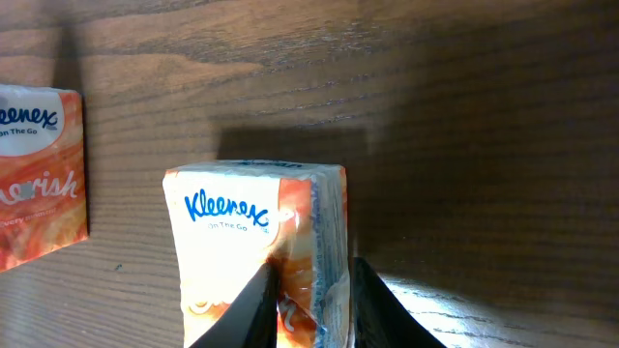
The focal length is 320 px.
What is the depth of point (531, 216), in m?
0.082
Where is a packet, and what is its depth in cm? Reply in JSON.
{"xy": [258, 209], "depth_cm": 8.6}
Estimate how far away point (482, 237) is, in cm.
8.8
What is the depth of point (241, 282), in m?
0.093
